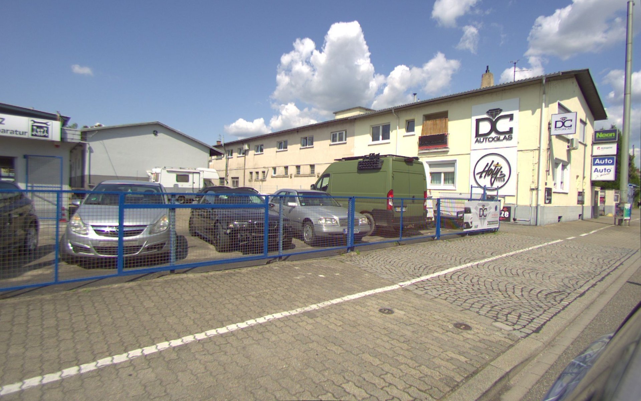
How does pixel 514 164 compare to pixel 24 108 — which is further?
pixel 24 108

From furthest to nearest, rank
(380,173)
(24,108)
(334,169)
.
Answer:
(24,108)
(334,169)
(380,173)

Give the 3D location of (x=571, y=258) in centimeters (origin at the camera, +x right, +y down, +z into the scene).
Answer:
(611, 142, 792)

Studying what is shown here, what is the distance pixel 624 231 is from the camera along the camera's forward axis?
50.1 ft

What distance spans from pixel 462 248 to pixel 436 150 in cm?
1374

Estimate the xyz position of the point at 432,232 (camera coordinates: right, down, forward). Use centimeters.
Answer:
(422, 126, 1203)

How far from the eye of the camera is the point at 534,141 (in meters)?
17.1

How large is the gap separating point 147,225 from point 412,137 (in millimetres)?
19869

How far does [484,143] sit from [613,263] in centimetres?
1249

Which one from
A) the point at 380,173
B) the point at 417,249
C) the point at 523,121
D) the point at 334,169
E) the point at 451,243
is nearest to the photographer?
the point at 417,249

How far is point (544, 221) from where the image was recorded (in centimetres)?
1667

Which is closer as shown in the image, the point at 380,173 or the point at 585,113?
the point at 380,173

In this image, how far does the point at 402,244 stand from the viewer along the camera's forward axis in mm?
9089

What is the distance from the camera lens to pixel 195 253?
6.94 m

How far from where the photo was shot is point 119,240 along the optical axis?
5278 millimetres

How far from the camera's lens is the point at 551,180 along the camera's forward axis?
55.9 feet

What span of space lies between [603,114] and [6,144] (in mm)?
33147

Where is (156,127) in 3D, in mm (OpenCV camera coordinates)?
(-15231, -6349, 31528)

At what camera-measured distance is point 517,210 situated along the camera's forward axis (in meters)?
17.6

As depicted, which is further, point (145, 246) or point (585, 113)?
point (585, 113)

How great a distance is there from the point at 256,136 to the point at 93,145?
1530 cm

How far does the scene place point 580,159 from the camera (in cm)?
2078

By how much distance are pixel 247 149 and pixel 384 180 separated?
31593 mm
